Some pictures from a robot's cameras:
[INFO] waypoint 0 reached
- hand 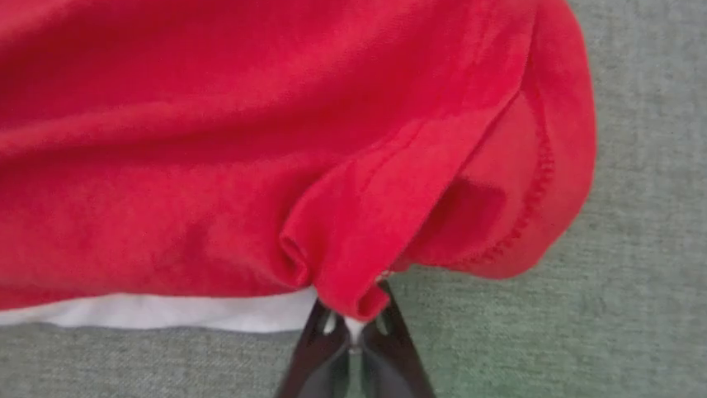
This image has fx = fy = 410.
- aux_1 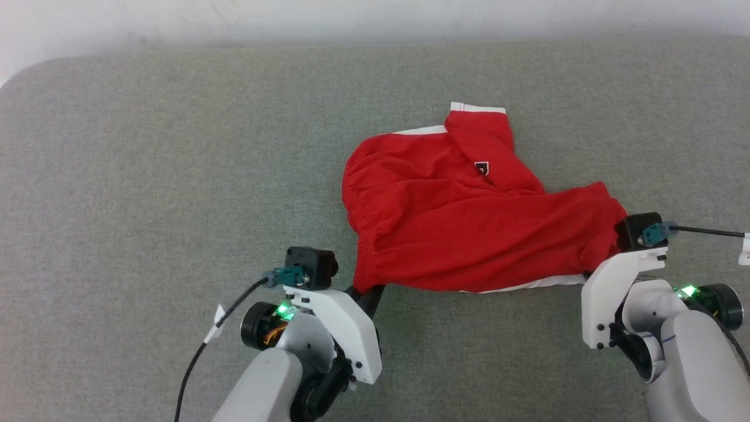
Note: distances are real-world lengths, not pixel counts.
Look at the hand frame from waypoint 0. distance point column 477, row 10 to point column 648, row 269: 8 cm
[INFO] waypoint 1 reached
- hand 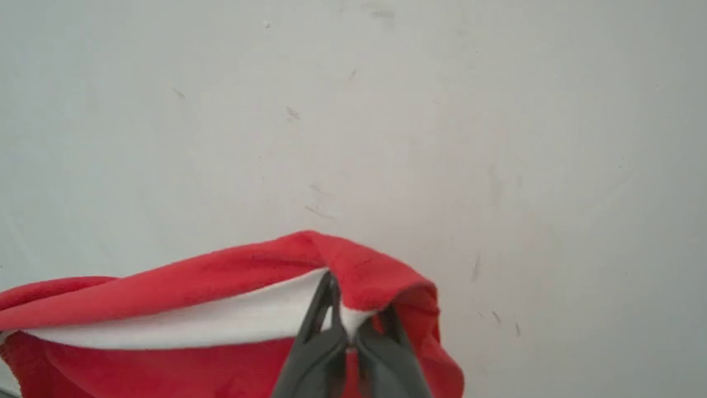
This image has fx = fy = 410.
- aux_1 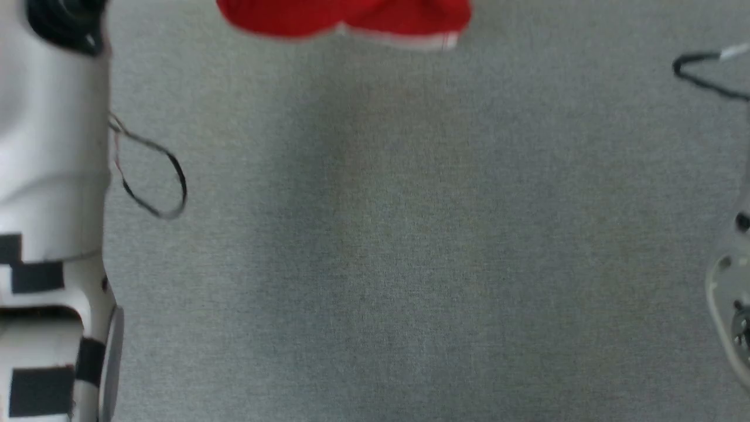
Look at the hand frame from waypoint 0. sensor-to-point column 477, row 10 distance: 10 cm
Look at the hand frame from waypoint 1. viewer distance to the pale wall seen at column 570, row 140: 27 cm
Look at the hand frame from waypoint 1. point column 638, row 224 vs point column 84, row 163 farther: Point column 84, row 163
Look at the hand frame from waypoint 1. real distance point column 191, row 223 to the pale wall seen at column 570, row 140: 39 cm
